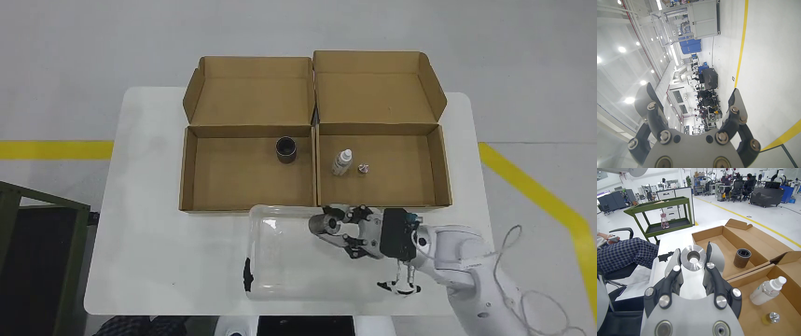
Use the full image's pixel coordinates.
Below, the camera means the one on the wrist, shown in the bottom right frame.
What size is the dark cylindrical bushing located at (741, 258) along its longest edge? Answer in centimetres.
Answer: 8.5 cm, roughly.
